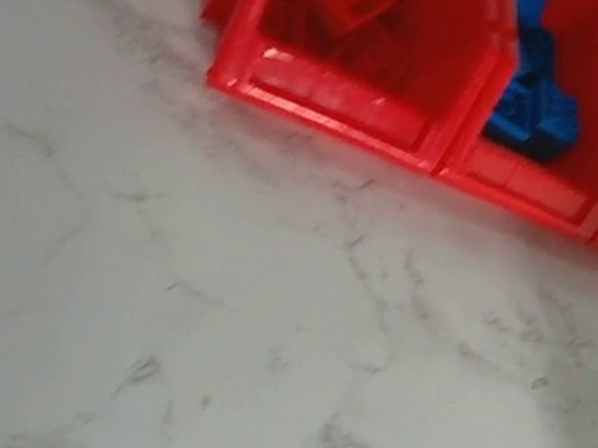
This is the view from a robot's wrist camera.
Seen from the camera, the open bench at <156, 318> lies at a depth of 0.28 m.
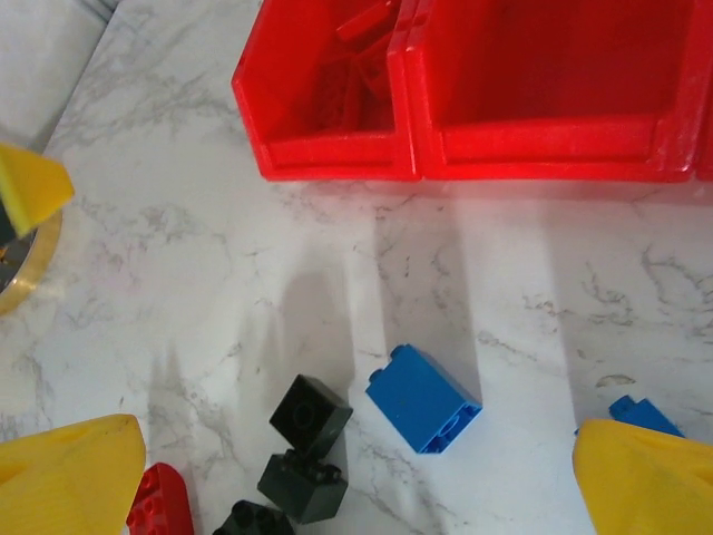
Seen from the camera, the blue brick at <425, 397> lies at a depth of 0.20 m.
